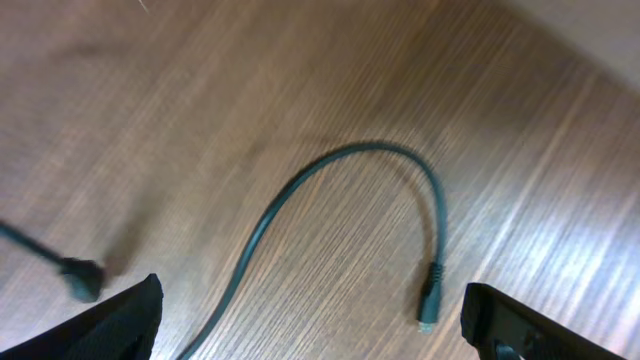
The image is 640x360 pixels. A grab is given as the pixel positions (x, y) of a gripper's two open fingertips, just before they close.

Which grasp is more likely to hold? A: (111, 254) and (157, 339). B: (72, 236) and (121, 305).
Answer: B

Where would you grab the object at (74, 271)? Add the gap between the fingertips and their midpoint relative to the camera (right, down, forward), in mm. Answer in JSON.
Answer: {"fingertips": [[67, 219], [123, 325]], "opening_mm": 75, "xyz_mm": [-138, 58, 201]}

